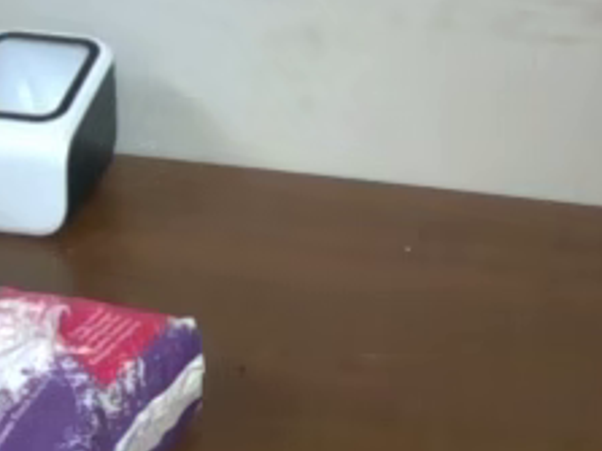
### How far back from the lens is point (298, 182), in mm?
628 mm

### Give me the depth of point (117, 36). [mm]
620 mm

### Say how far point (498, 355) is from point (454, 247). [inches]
4.7 in

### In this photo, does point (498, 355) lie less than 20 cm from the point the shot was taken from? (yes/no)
No

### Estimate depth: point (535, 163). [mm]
610 mm

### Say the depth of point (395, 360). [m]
0.431 m

